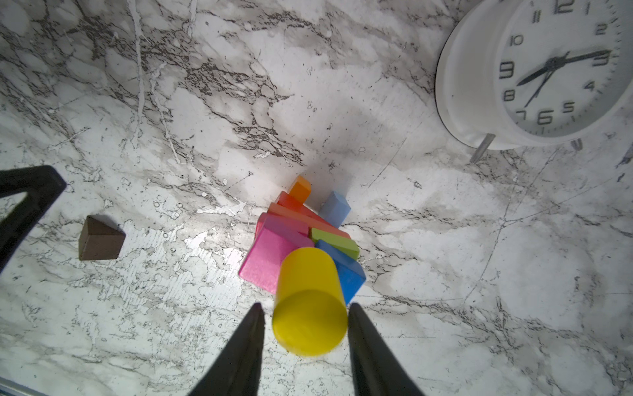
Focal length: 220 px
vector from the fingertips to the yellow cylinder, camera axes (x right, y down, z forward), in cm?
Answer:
(0.2, -0.7, -1.2)
